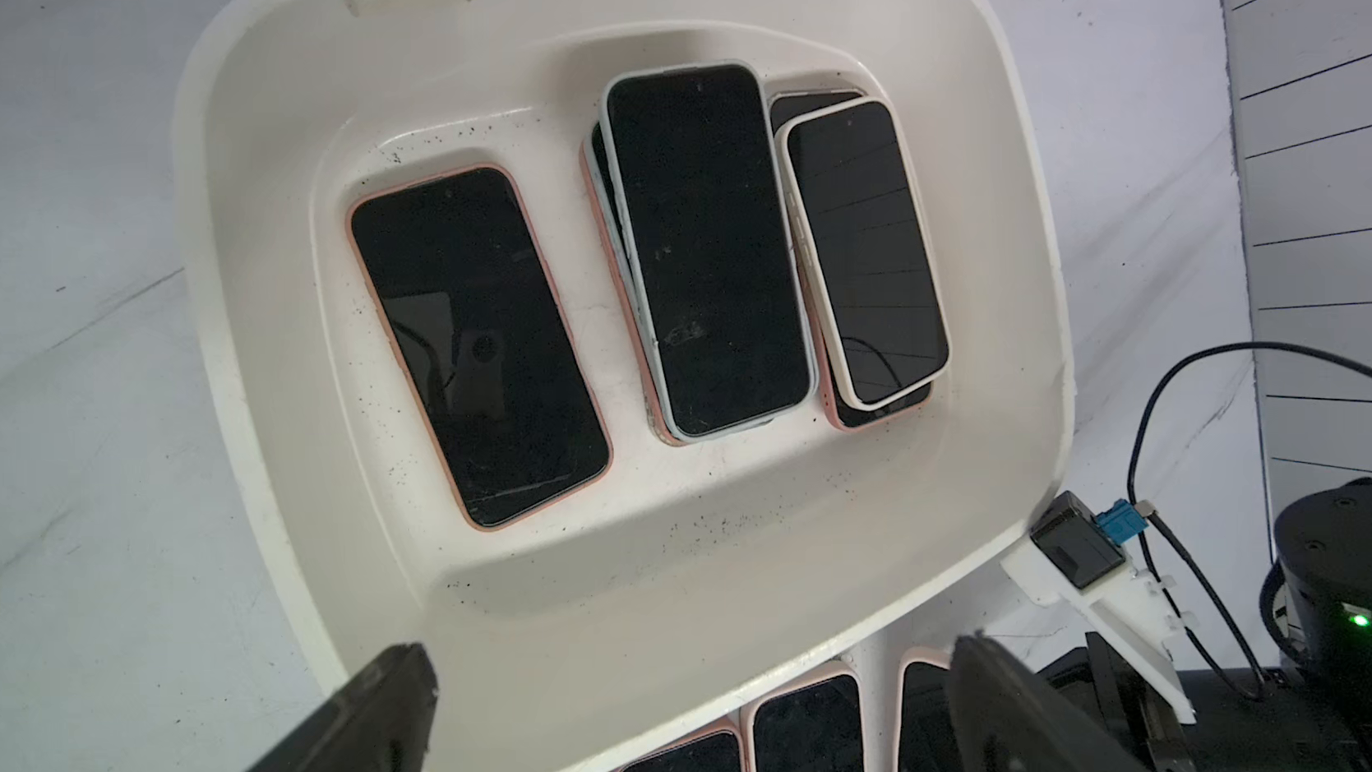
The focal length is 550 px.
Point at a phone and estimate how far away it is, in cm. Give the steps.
Pixel: (441, 236)
Endpoints: (421, 181), (544, 504)
Apparent size = √((544 − 421)² + (504 − 181)²) = 346 px
Real size ≈ 15.2 cm
Distance = focal length × real size ÷ apparent size = 550 × 15.2 ÷ 346 = 24.2 cm
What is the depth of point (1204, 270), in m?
0.476
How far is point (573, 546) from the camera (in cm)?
27.8
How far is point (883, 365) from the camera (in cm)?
31.2
